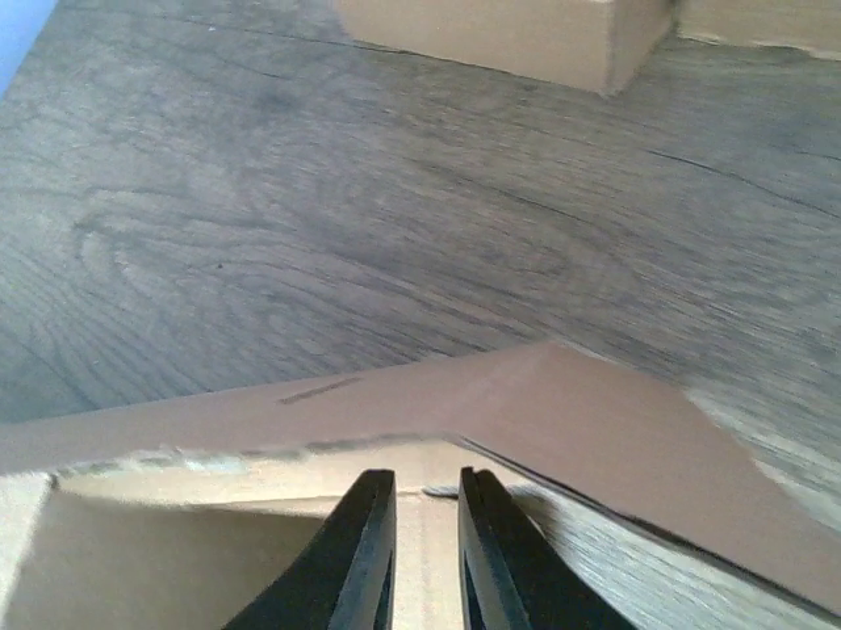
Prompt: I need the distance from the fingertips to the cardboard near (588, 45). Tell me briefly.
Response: My estimate: 22.7 cm.

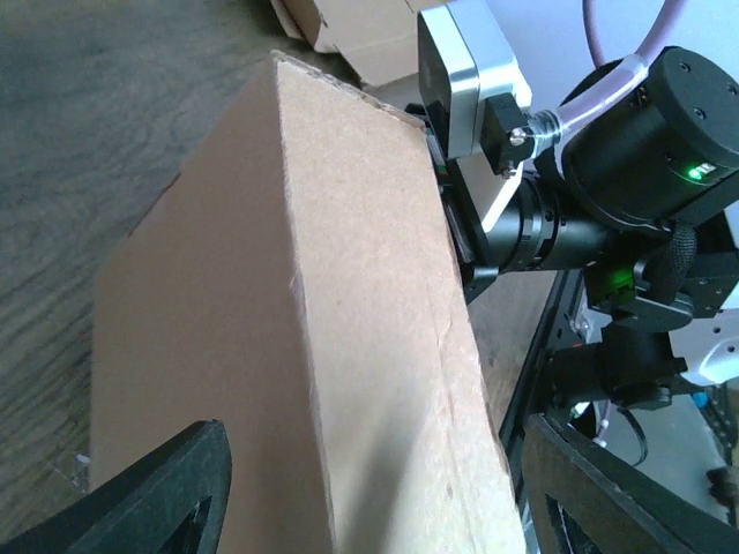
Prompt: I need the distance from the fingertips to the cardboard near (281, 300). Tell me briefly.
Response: My estimate: 3.8 cm.

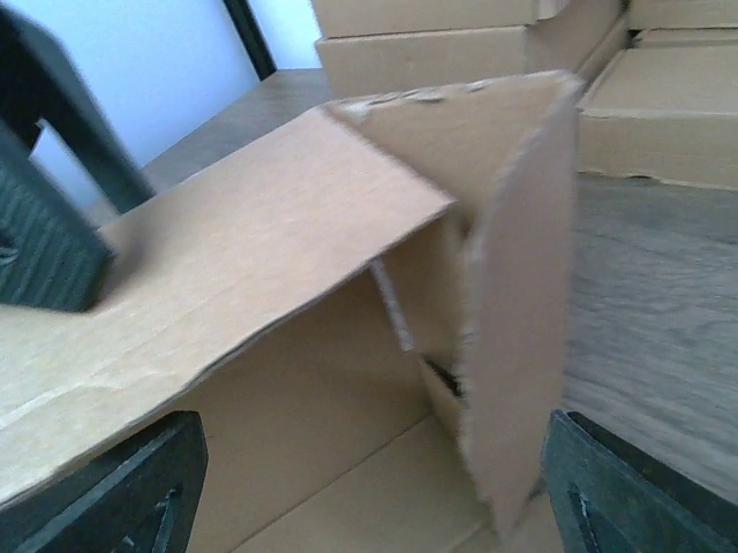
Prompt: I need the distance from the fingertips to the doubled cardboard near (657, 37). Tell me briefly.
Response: My estimate: 41.9 cm.

